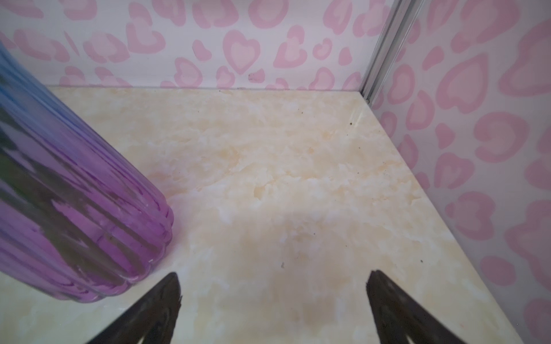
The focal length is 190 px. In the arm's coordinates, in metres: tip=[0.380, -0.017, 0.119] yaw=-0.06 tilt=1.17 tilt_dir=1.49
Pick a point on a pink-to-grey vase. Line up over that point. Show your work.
Pink-to-grey vase: at (87, 218)
Spot straight below the gripper: (265, 313)
Error right in the image ~ -0.115 m
Error up in the image ~ 0.037 m
Image right, in the arm's axes = (cos(yaw), sin(yaw)) = (cos(-0.06), sin(-0.06)) = (0.998, -0.060)
Image up, in the arm's axes = (-sin(yaw), cos(yaw)) = (0.060, 0.998)
Move = error right * image right + error up * image up = -0.115 * (0.998, -0.060) + 0.037 * (0.060, 0.998) = (-0.113, 0.044) m
New position = tip + move = (0.380, -0.017) + (-0.113, 0.044) = (0.267, 0.027) m
Distance to move = sqrt((-0.113)**2 + 0.044**2) = 0.121 m
Lined up before moving (within 0.02 m)? 0.121 >= 0.02, so no
